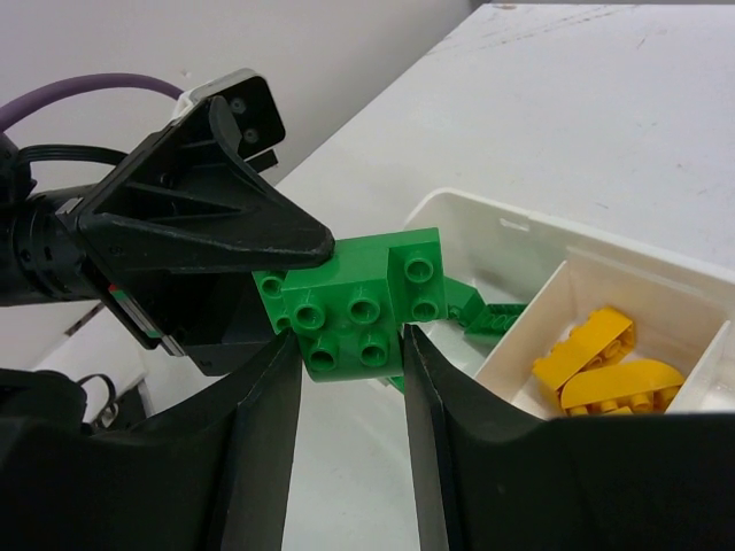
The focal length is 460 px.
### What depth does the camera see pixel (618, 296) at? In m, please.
0.264 m

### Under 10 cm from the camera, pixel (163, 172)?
no

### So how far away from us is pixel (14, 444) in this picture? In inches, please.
1.3 in

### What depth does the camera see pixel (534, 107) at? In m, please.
0.482 m

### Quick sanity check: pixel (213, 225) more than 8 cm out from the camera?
yes

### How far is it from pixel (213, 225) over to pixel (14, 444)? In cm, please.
12.7 cm

